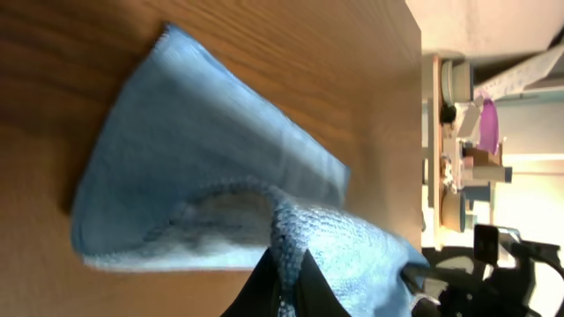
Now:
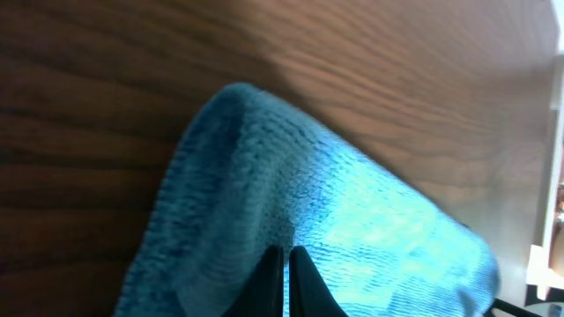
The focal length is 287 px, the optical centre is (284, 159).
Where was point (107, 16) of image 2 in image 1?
out of view
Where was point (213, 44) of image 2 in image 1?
out of view
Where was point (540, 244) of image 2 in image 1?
[431, 205]
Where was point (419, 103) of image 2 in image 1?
[287, 52]
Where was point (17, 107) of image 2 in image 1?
out of view
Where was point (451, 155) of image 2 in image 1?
[324, 100]
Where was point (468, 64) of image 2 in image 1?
[330, 35]
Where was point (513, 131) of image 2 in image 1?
[384, 99]
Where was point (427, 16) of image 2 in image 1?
out of view
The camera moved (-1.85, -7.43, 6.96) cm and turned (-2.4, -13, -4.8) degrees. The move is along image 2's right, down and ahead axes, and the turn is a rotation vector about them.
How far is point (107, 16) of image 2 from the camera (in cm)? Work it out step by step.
Same point in image 1: out of view, so can't triangulate
Depth by eye ≈ 7.2 cm
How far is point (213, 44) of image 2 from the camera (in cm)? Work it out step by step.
Same point in image 1: out of view, so can't triangulate
Depth by eye ≈ 9.2 cm
